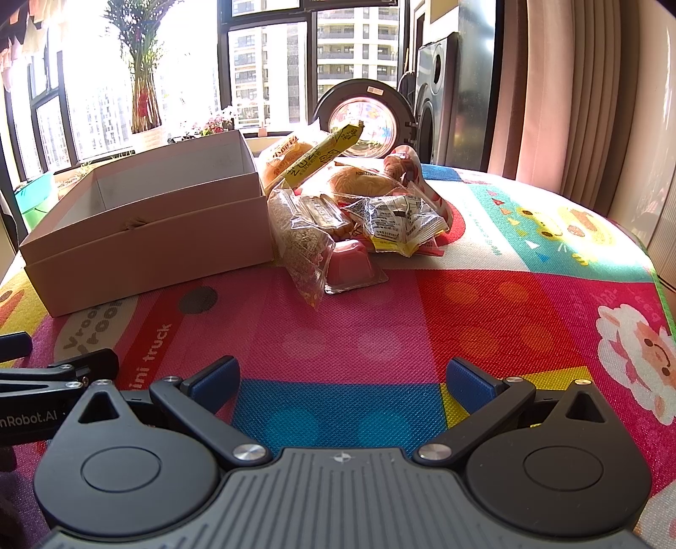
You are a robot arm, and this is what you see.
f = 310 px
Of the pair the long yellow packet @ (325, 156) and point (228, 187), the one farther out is the long yellow packet @ (325, 156).
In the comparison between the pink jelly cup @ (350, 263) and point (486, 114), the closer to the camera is the pink jelly cup @ (350, 263).
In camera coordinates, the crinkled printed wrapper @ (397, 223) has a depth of 20.6 centimeters.
